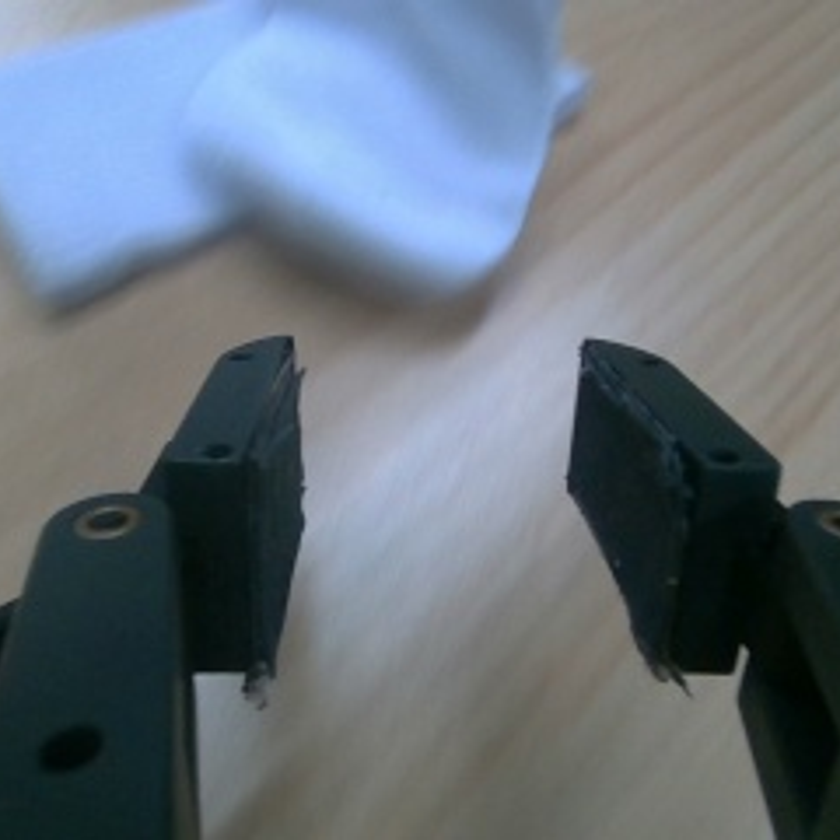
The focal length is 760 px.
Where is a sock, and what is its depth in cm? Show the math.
Position in the image: (369, 120)
Edges: (194, 148), (547, 148)
Apparent span = 547 − 194 = 353 px
Real span ≈ 7.9 cm
Depth = focal length × real span ÷ apparent span = 760 × 7.9 ÷ 353 = 17.0 cm
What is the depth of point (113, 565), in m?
0.068
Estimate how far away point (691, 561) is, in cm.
7.7
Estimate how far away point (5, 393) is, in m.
0.143
